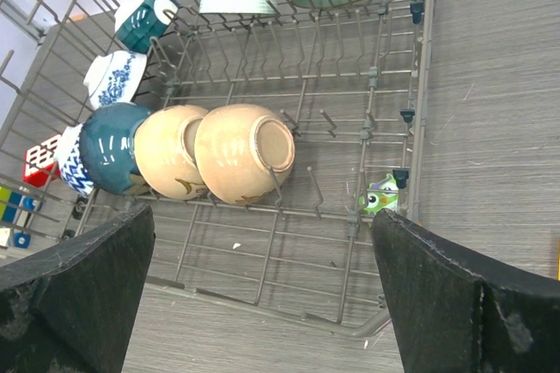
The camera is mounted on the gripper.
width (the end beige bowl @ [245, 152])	10 cm.
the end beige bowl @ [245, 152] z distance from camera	36 cm.
